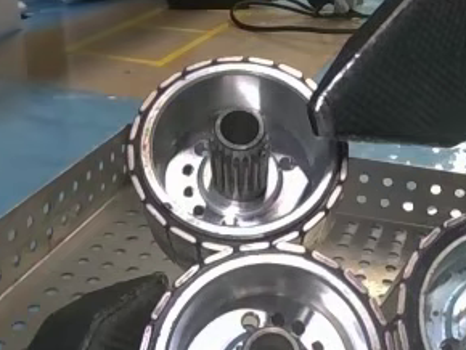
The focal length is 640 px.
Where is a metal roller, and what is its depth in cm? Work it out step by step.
Pixel: (230, 166)
Edges: (130, 174), (326, 140)
Size in pixels = sqrt((326 - 130)^2 + (174 - 140)^2) = 199 px
Real size: about 3.2 cm
Distance from the camera = focal length * real size / size in pixels = 640 * 3.2 / 199 = 10.3 cm
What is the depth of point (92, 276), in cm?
31.3
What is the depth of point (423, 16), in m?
0.10
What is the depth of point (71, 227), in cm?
34.8
